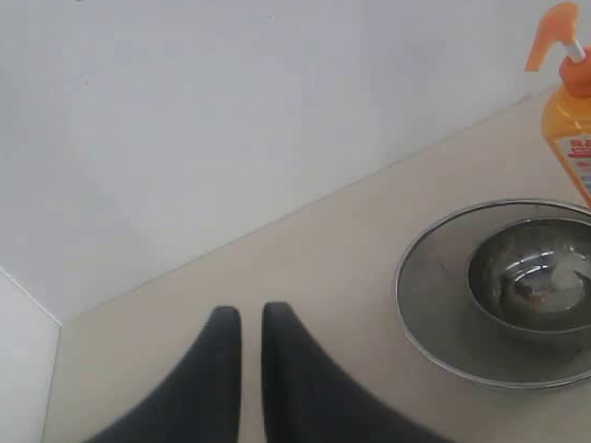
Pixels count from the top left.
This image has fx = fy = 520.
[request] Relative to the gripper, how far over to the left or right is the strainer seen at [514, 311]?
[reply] 9.6 inches to the right.
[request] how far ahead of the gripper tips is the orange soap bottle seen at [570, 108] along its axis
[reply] Roughly 12.7 inches.
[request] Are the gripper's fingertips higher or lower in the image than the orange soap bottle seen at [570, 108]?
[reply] Lower.
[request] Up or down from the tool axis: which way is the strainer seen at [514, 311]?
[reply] Down.
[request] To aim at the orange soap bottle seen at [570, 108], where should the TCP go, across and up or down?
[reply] 10.0 inches to the right; 0.3 inches up.
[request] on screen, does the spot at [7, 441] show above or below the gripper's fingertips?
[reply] Below.
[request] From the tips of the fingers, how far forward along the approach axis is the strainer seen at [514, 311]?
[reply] Roughly 12.9 inches.
